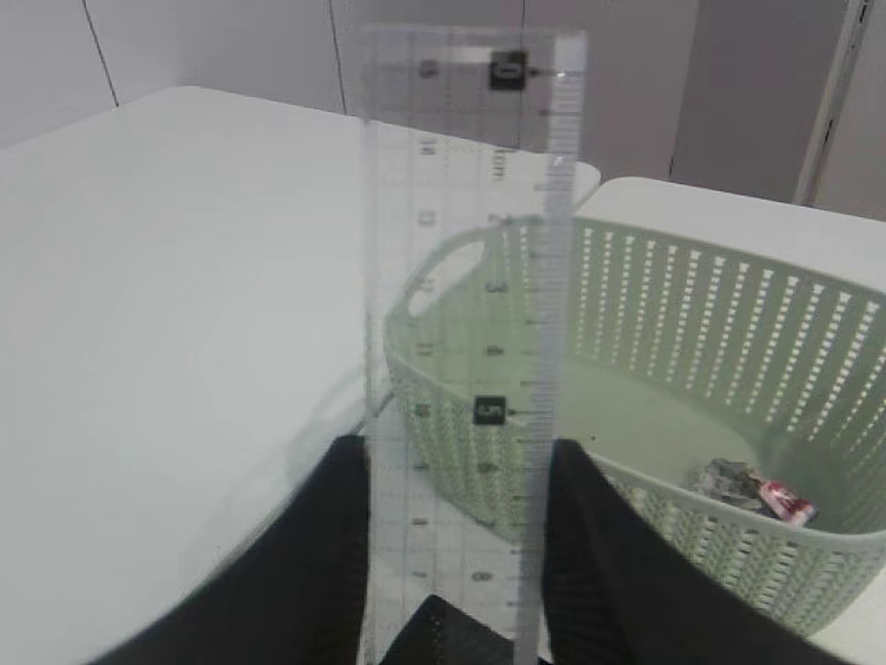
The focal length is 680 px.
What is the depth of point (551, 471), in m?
0.10
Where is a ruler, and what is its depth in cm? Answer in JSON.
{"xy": [445, 193], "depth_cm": 10.2}
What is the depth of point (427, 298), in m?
0.10
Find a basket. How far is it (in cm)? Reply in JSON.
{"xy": [709, 352], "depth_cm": 36.3}
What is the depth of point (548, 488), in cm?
10.1
